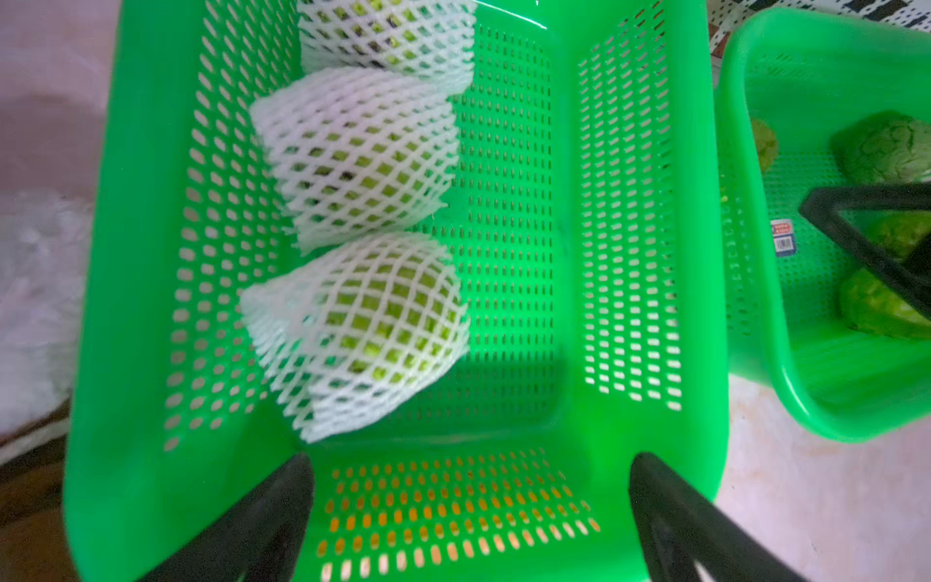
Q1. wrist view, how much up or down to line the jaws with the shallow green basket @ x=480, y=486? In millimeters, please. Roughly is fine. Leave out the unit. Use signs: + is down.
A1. 93

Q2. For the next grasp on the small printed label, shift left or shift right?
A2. right

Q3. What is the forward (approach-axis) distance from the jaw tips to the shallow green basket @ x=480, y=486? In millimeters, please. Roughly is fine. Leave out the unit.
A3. 58

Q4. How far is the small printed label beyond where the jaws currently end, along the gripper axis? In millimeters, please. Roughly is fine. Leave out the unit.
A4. 258

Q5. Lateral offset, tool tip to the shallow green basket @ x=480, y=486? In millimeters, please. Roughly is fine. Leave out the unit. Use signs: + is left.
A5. -5

